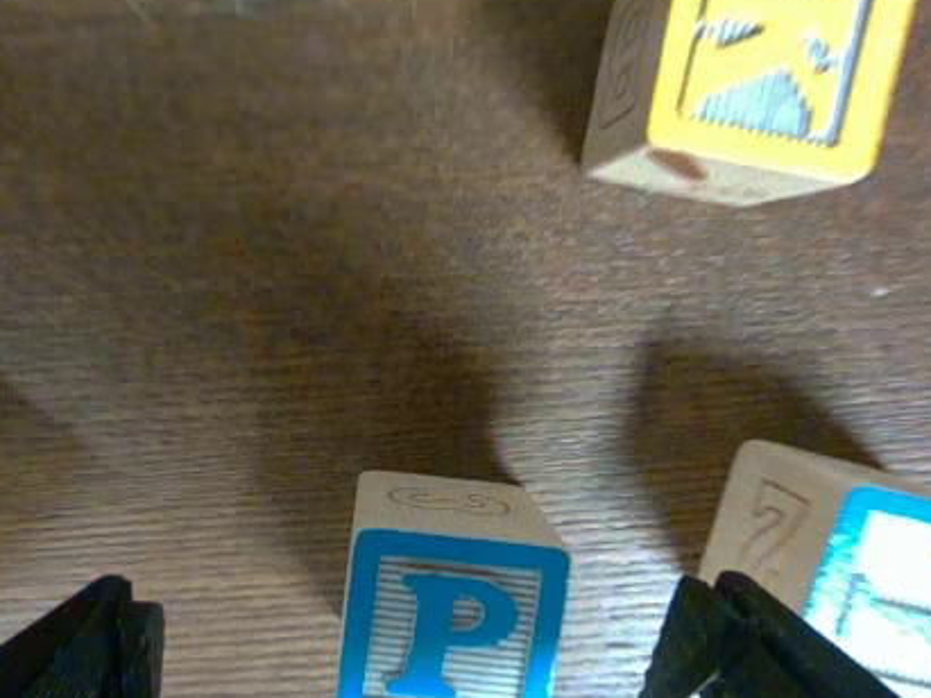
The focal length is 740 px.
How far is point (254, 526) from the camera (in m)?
0.136
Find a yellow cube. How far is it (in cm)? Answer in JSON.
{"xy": [755, 30], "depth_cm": 9.7}
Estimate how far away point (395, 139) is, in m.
0.130
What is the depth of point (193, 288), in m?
0.132
